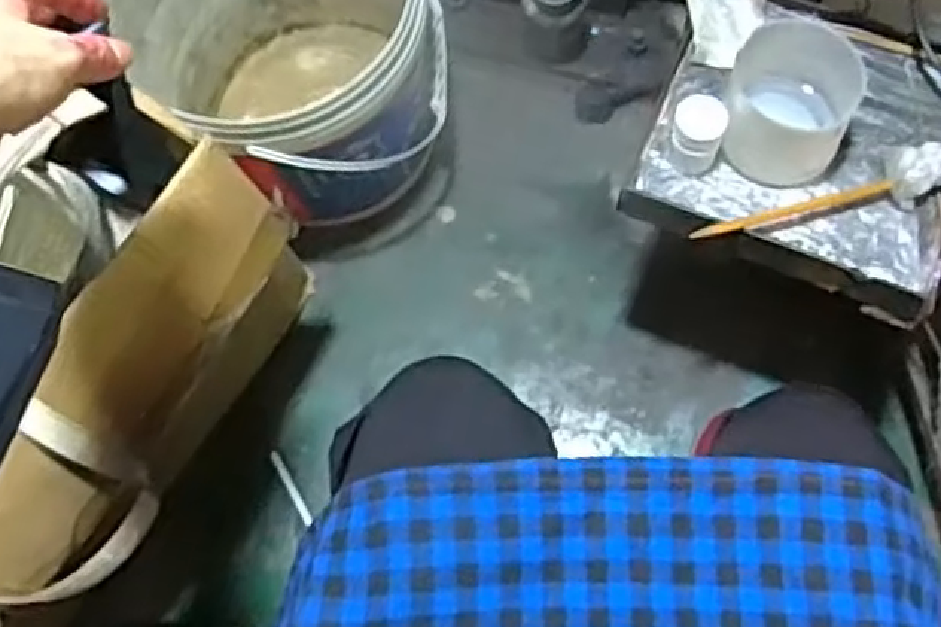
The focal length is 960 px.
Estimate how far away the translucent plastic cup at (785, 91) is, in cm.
68.4
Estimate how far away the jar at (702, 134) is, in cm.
67.2
